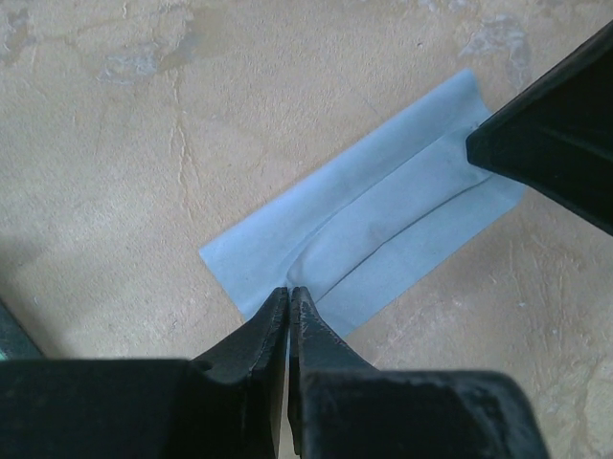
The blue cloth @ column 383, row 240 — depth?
about 0.160 metres
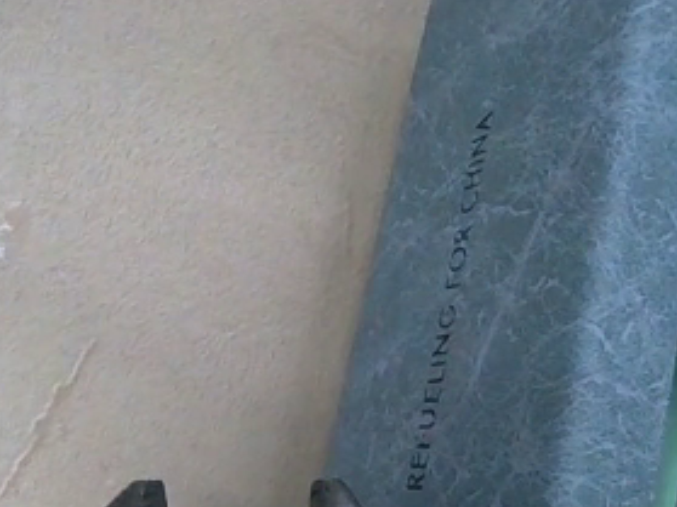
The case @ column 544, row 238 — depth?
about 0.143 metres
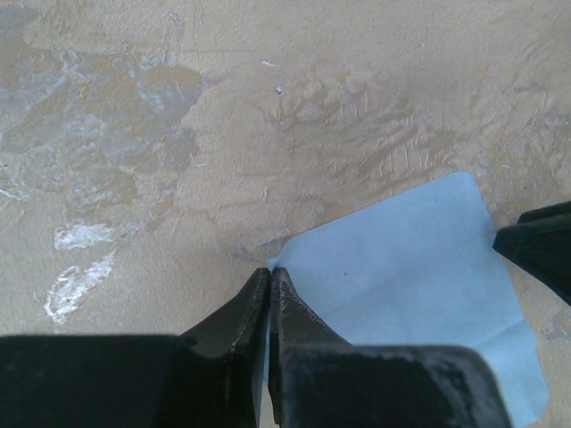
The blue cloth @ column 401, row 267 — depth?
about 0.169 metres
